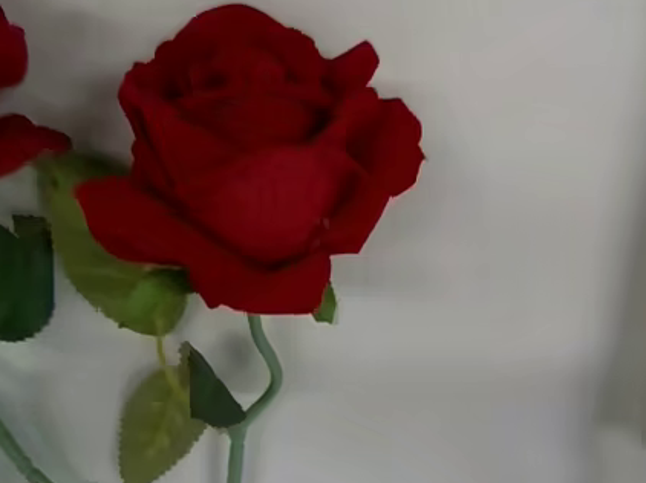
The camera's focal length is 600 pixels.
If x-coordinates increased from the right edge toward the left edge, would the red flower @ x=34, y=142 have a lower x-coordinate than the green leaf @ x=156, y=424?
No
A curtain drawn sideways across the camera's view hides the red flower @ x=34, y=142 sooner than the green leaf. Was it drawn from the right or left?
Left
